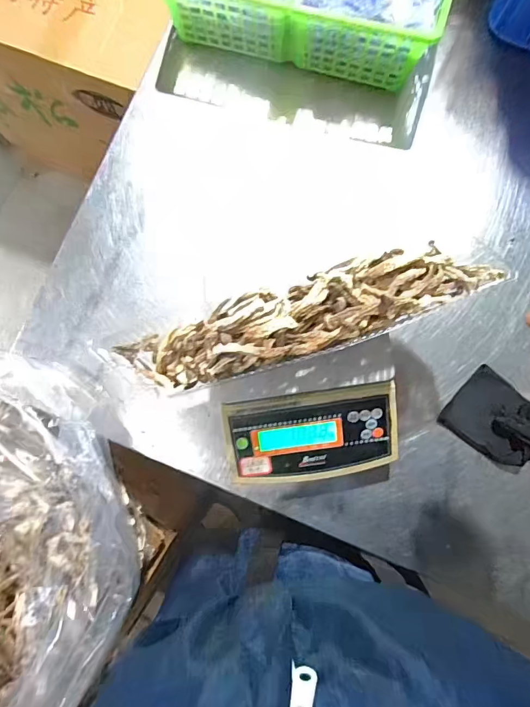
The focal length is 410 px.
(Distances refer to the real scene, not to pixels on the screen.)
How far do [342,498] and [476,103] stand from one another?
53.9 cm

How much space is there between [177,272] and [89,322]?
12.7 cm

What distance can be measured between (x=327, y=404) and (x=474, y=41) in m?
0.54

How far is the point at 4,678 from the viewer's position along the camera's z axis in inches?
18.18

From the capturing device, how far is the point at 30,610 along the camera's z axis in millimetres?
443

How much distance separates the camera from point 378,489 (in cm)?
49.5

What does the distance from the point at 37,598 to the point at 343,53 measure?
71.6 centimetres

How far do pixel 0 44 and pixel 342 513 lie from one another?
3.221 feet

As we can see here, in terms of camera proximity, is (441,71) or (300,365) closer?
(300,365)

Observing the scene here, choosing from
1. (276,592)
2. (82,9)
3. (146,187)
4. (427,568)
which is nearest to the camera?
(276,592)

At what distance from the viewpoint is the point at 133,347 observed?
1.288 feet

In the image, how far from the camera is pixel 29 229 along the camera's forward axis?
4.144ft

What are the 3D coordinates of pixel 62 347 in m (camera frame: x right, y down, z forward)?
(-0.255, -0.008, 0.521)

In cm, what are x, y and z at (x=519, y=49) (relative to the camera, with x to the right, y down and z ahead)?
(34.4, -41.1, 56.0)

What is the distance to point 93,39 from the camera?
29.78 inches

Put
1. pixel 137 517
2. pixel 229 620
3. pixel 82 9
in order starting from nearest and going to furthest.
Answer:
1. pixel 229 620
2. pixel 137 517
3. pixel 82 9

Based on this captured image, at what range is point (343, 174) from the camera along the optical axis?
1.780ft

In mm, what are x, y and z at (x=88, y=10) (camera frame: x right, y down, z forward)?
(-320, -621, 751)

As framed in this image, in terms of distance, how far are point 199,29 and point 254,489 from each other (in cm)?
57.9

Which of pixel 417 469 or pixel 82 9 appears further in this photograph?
pixel 82 9

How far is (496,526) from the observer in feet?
1.60

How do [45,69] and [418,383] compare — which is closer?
[418,383]

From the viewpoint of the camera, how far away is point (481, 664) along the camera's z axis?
216 millimetres
